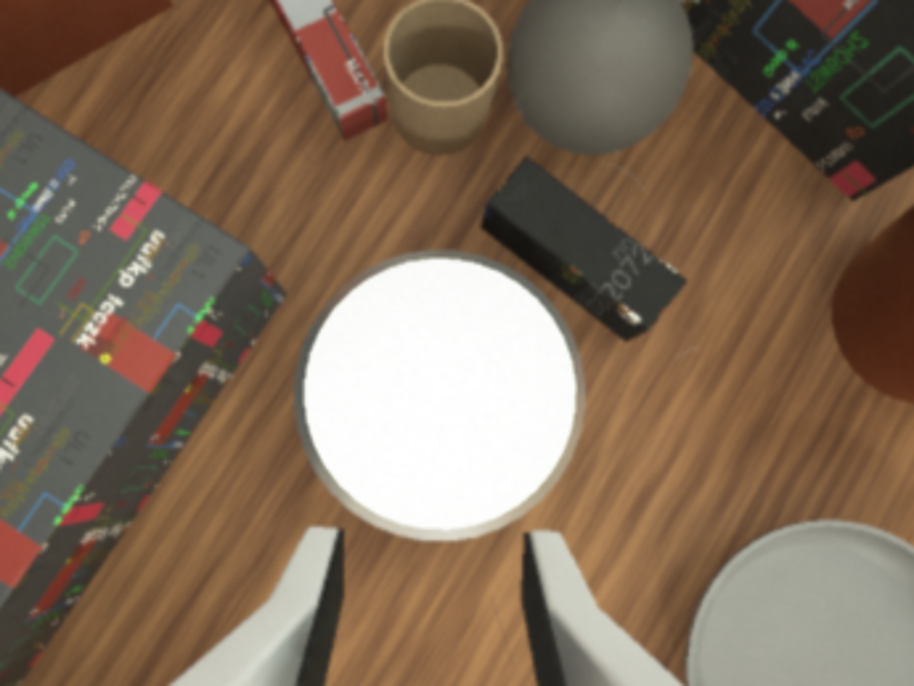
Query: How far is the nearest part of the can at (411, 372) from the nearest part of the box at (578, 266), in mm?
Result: 12
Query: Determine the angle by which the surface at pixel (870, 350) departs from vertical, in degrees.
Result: 10
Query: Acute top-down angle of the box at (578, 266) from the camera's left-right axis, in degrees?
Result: 39
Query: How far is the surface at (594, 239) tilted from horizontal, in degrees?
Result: 0
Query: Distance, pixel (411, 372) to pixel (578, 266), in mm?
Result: 61
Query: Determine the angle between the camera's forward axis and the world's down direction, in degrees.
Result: 9
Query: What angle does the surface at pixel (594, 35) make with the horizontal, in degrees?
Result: 21
